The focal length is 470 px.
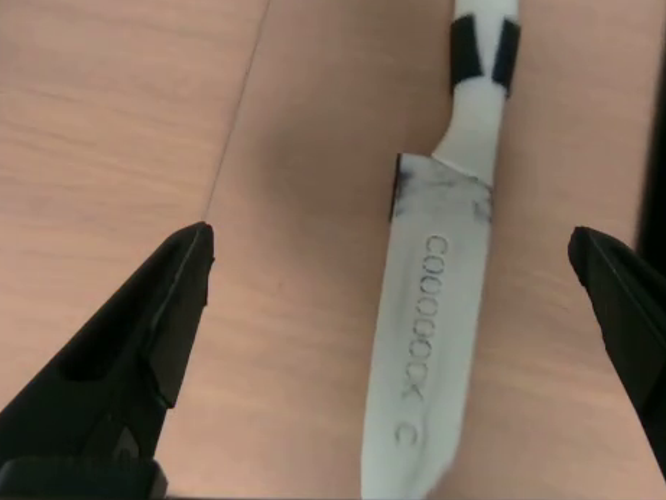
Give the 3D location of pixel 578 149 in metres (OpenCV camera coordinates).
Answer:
(0.124, -0.051, 0.230)

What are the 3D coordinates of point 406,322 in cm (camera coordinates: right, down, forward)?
(3.3, 3.2, 20.7)

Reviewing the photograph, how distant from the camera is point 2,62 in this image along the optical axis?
0.251 metres

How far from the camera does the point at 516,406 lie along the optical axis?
210mm

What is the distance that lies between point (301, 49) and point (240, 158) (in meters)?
0.067

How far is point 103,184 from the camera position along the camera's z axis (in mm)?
238

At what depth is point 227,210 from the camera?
9.18 inches

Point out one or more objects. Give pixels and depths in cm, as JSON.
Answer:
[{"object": "knife", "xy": [438, 324], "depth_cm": 20.4}]

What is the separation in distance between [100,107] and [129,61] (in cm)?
2.9

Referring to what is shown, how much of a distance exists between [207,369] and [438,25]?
21.0 cm

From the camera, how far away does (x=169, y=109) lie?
0.802 feet

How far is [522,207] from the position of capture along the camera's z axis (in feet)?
0.743

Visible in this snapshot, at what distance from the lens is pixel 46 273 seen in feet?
0.757

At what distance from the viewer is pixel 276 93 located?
24.4 centimetres

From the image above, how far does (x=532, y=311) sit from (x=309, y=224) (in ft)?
0.373
